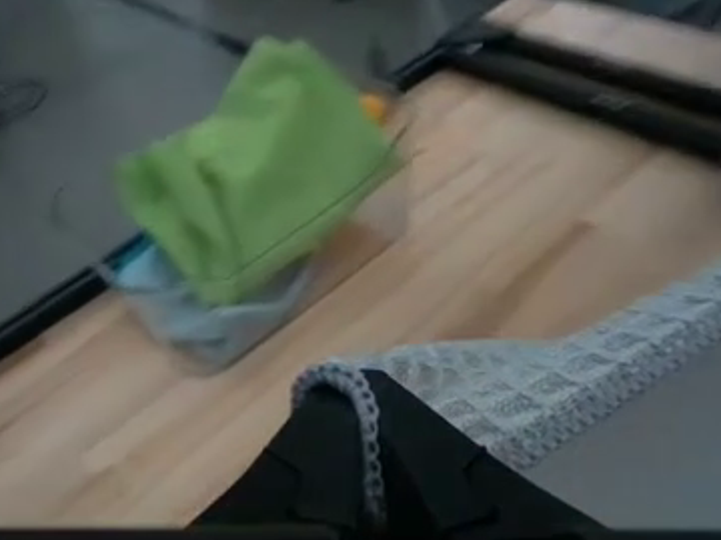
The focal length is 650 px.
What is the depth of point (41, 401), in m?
0.491
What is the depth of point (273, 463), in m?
0.072
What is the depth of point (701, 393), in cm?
40.0
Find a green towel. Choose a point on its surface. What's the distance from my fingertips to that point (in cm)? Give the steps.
Where the fingertips would meet: pixel (358, 407), depth: about 11.0 cm
Green towel: pixel (247, 187), depth: about 48.4 cm
Ahead = object depth - fingertip depth = 48.4 - 11.0 = 37.4 cm
Right of the fingertips: about -4.8 cm
Down from the fingertips: about -9.9 cm
Distance = sqrt(ahead^2 + right^2 + down^2) = sqrt(37.4^2 + (-4.8)^2 + (-9.9)^2) = 39.0 cm
